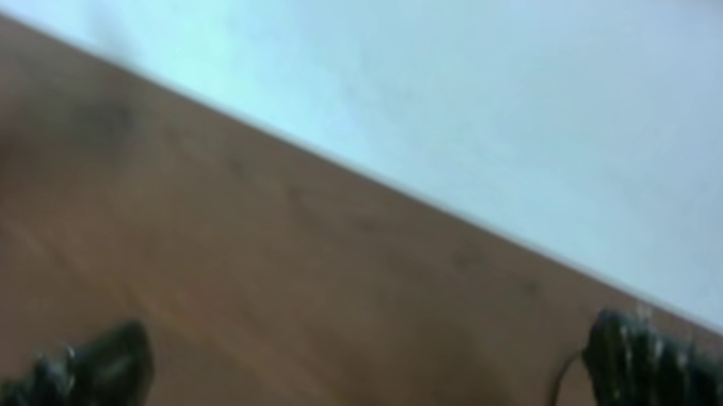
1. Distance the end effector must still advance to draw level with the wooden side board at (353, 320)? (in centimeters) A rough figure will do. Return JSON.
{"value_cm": 29}
